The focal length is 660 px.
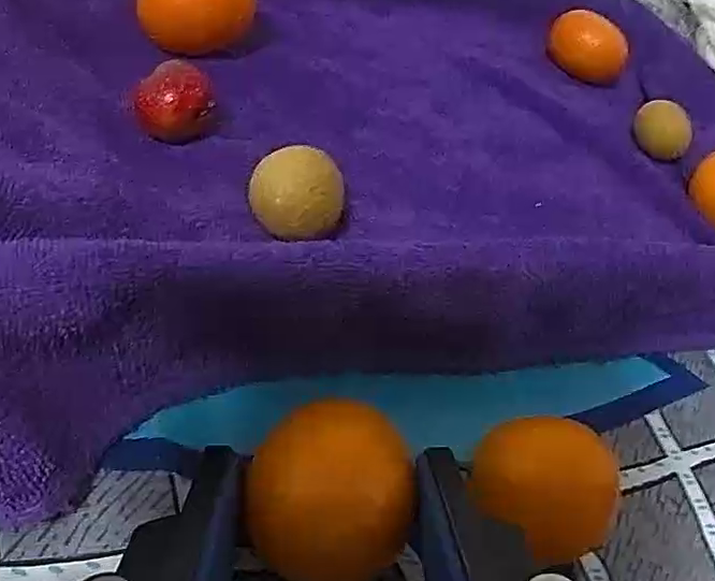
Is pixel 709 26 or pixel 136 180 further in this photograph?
pixel 709 26

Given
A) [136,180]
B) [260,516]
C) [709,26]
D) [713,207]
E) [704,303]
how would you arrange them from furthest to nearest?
1. [709,26]
2. [713,207]
3. [704,303]
4. [136,180]
5. [260,516]

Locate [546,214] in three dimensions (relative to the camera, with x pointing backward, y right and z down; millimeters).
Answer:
(-211, 63, -25)

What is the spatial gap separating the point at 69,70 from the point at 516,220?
0.478 ft

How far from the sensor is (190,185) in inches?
6.63

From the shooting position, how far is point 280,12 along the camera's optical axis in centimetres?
25.8

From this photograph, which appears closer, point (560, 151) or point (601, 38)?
point (560, 151)

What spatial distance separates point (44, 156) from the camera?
0.445ft

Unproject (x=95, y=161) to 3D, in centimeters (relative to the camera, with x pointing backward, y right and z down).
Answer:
(-14.8, -6.3, -3.1)

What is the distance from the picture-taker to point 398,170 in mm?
204

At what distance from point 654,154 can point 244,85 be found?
0.569ft

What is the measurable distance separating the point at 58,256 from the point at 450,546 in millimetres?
76

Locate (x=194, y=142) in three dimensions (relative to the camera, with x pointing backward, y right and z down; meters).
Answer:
(-0.184, -0.047, -0.043)

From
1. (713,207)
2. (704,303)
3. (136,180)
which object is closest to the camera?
(136,180)

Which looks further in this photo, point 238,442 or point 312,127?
point 312,127

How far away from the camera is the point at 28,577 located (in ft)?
0.33

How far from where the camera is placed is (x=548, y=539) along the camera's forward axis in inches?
4.69

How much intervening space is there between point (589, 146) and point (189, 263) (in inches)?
7.62

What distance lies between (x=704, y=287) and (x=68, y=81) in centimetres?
19.3

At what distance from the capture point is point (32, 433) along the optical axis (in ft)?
0.34

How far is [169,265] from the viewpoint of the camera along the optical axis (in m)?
0.11

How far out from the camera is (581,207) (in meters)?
0.22

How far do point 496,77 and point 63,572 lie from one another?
0.794 ft
